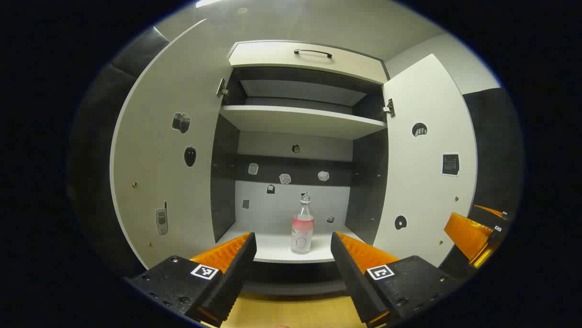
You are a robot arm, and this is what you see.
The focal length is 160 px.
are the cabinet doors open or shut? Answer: wide open
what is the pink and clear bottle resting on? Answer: it's on the lower shelf inside the cabinet.
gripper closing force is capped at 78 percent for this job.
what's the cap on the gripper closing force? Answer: 78 percent
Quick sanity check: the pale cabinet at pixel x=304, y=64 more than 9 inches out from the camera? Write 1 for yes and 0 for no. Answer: 1
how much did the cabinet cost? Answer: i can't tell the cabinet's price from a photo.
